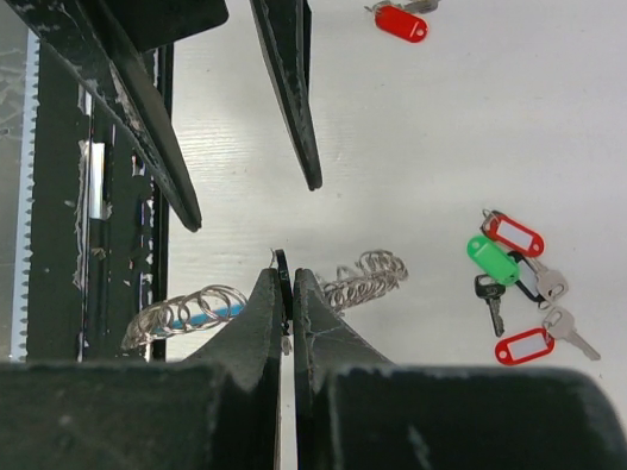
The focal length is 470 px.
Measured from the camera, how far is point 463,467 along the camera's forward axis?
1.23 inches

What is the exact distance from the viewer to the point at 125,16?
0.521 feet

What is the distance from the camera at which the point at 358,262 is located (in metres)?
0.40

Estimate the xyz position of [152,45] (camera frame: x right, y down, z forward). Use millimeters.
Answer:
(-63, -74, 178)

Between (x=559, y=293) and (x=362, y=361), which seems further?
(x=559, y=293)

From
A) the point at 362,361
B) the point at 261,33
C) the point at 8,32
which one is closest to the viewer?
the point at 362,361

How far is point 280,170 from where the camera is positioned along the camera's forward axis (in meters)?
0.41

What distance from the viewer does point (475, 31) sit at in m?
0.41

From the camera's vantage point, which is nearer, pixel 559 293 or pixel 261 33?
pixel 261 33

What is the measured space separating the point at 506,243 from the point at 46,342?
1.327ft

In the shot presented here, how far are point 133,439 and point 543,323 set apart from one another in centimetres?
41.6

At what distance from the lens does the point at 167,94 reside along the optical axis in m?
0.42

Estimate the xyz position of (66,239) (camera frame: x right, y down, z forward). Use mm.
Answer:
(-222, 4, 407)

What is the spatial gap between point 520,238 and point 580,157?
0.09 metres

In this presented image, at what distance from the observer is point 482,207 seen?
1.315 ft

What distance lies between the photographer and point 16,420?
1.25 inches

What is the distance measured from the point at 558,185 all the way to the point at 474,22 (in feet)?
0.53

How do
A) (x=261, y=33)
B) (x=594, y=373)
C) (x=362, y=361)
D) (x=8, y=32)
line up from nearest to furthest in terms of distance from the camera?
(x=362, y=361), (x=261, y=33), (x=594, y=373), (x=8, y=32)

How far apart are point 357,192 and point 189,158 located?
153mm

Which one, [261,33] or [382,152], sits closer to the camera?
[261,33]

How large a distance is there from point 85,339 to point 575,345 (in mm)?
415

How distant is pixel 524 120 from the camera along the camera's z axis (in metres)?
0.41

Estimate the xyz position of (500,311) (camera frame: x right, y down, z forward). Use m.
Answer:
(0.155, 0.063, 0.393)
